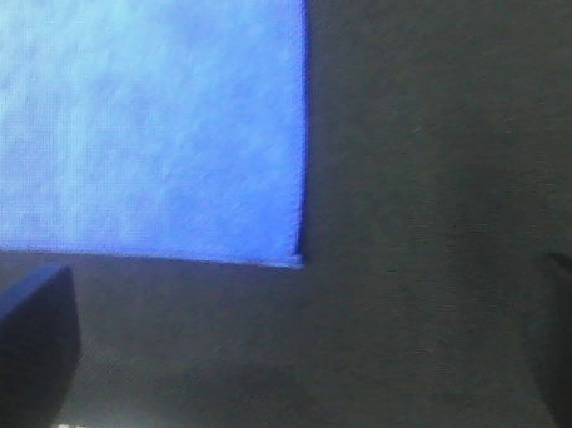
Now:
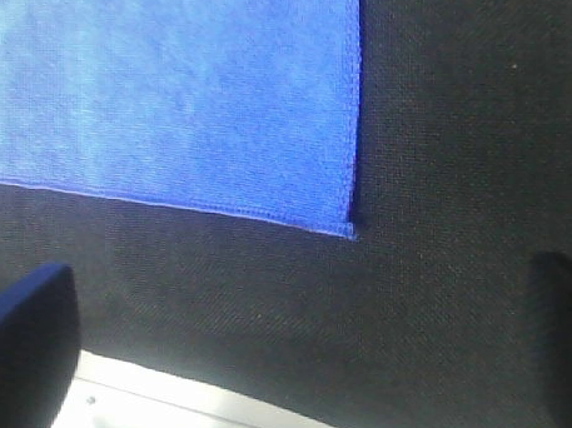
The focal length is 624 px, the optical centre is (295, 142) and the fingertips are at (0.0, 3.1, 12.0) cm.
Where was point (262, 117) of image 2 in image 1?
[226, 175]
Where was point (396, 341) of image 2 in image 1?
[332, 358]
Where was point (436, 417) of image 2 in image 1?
[367, 427]
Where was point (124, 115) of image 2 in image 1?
[106, 179]
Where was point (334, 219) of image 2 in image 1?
[285, 253]
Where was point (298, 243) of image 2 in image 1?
[253, 279]
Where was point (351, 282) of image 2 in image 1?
[296, 309]
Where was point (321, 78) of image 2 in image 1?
[274, 142]
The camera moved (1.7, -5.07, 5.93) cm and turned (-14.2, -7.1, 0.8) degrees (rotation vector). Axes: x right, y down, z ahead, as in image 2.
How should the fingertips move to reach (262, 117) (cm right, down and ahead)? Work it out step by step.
Match in image 1: (226, 175)
Lens distortion: small
Without the rotation = (226, 175) rotated by (14.2, 7.1, -0.8) degrees = (303, 19)
Shift in y = 19 − 117 = -98 px
Pixels from centre = 19 − 142 = -123 px
Depth = (focal length × move down − pixels from centre × move ahead) / shift = (624 × (-5.07) − (-123) × 5.93) / (-98) = (-3163.68 − (-729.39)) / (-98) = -2434.29 / (-98) = 24.8 cm
Right of the camera = (x − centre x) × depth / focal length = (262 − 295) × 24.8 / 624 = -1.3 cm
Down from the camera = (y − centre y) × depth / focal length = (117 − 142) × 24.8 / 624 = -1.0 cm
From the fingertips = (right, down, depth) − fingertips = (-1.3, -1.0, 24.8) − (0.0, 3.1, 12.0) = (-1.3, -4.1, 12.8) cm
Between the fingers? no
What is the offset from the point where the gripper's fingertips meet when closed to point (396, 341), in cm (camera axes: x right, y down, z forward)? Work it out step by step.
Match in image 1: (332, 358)
Lens distortion: small
Without the rotation = (332, 358) rotated by (14.2, 7.1, -0.8) degrees = (409, 196)
Shift in y = 196 − 341 = -145 px
Pixels from centre = 196 − 142 = 54 px
Depth = (focal length × move down − pixels from centre × move ahead) / shift = (624 × (-5.07) − 54 × 5.93) / (-145) = (-3163.68 − 320.22) / (-145) = -3483.9 / (-145) = 24.0 cm
Right of the camera = (x − centre x) × depth / focal length = (396 − 295) × 24.0 / 624 = 3.9 cm
Down from the camera = (y − centre y) × depth / focal length = (341 − 142) × 24.0 / 624 = 7.7 cm
From the fingertips = (right, down, depth) − fingertips = (3.9, 7.7, 24.0) − (0.0, 3.1, 12.0) = (3.9, 4.6, 12.0) cm
Between the fingers? no
